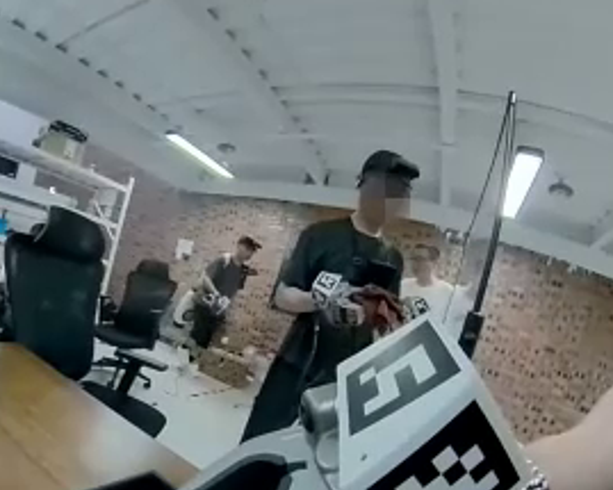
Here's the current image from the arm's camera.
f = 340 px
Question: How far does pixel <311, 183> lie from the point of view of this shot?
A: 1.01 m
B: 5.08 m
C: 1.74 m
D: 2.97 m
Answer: B: 5.08 m

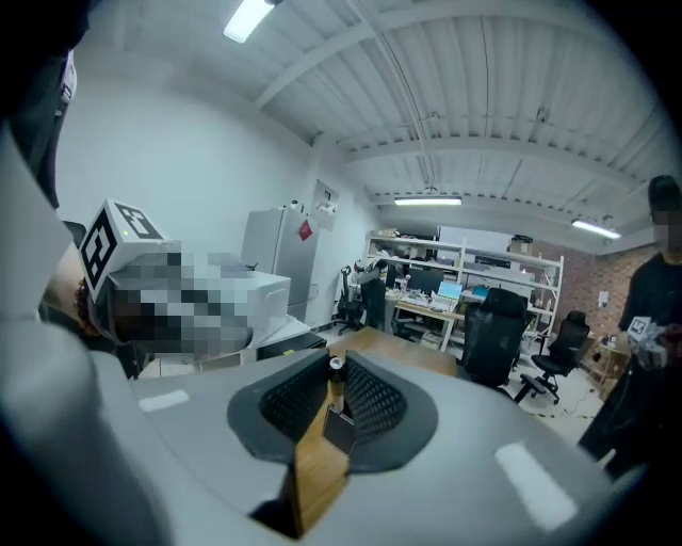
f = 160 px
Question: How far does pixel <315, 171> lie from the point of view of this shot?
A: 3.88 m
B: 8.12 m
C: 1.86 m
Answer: C: 1.86 m

